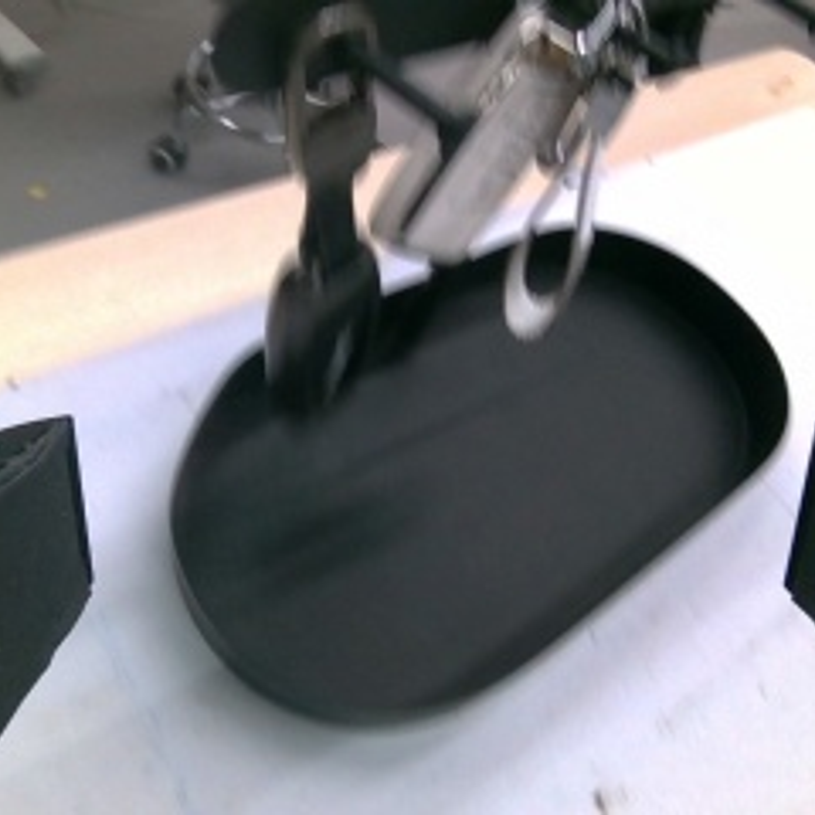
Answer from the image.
1. Find the true width of the black oval tray. (in centimetres) No need to be exact.
15
